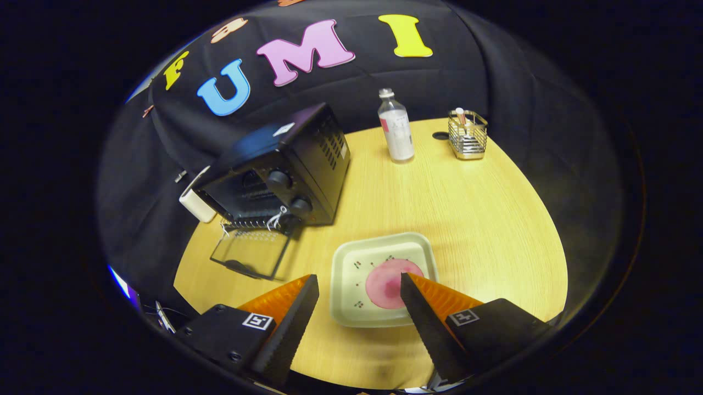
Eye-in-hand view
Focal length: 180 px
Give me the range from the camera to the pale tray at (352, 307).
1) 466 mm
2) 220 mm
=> 2)
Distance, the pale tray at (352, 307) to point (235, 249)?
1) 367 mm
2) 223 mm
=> 1)
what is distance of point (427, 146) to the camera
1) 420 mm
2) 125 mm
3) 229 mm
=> 1)
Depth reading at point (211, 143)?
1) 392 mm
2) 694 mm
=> 2)
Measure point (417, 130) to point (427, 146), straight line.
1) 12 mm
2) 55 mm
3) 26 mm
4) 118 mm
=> 4)
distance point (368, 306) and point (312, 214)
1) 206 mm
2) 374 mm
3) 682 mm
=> 1)
